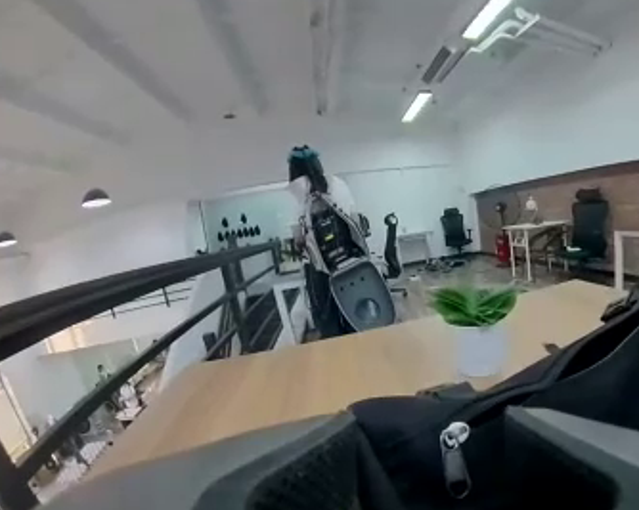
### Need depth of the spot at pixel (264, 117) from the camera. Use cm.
606.8 cm

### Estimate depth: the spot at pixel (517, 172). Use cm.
375.6 cm

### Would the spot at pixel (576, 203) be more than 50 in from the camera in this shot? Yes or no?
yes

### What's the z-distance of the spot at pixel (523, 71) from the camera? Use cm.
313.0 cm

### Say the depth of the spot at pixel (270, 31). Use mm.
3451 mm

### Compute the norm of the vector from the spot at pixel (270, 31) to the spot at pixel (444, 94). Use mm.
2990 mm

